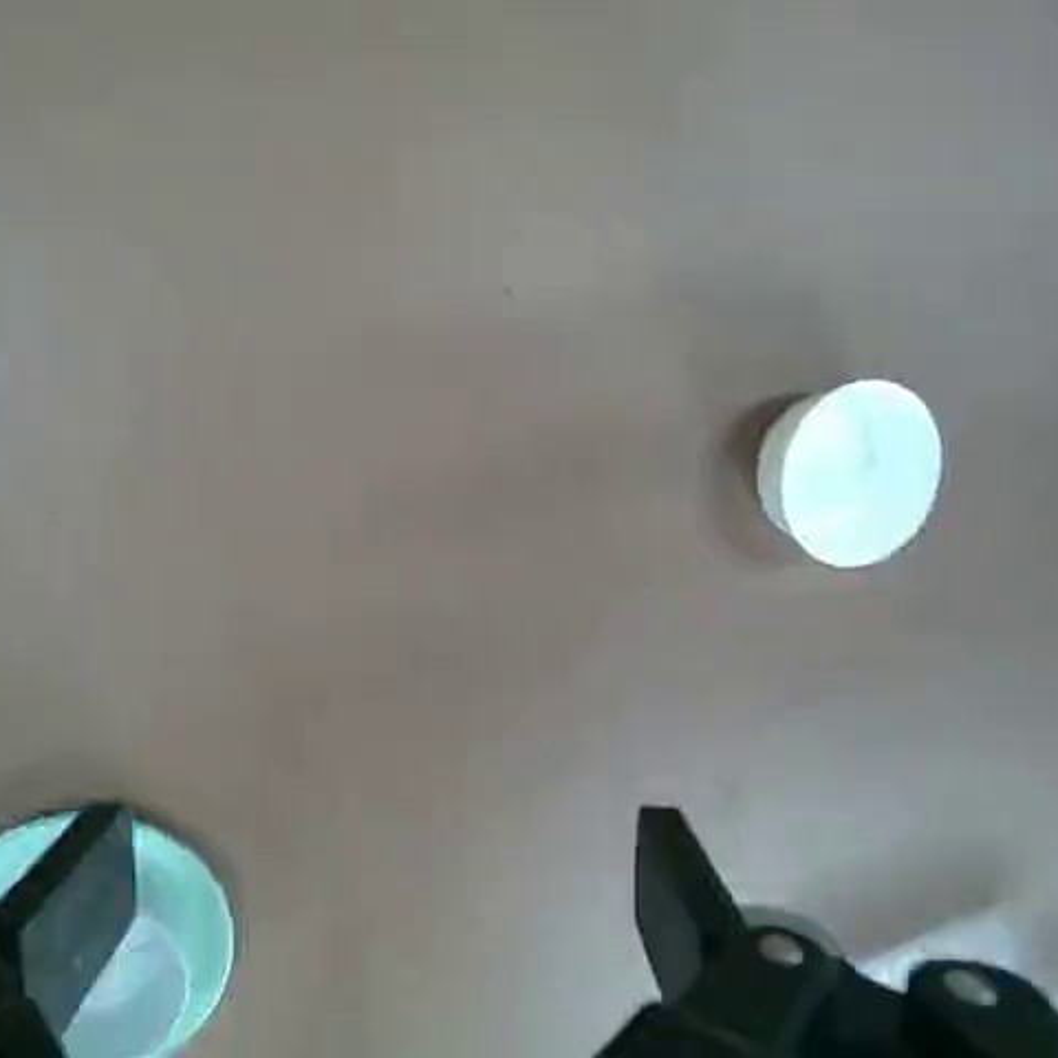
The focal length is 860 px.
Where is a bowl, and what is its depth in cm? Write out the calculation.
Position in the image: (854, 472)
Edge pixels: (758, 499), (942, 453)
Apparent size = sqrt((942 - 758)^2 + (499 - 453)^2) = 190 px
Real size ≈ 11.9 cm
Distance from the camera = focal length * real size / apparent size = 860 * 11.9 / 190 = 53.9 cm
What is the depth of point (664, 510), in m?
0.561
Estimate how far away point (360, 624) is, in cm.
52.6
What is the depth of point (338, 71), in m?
0.460
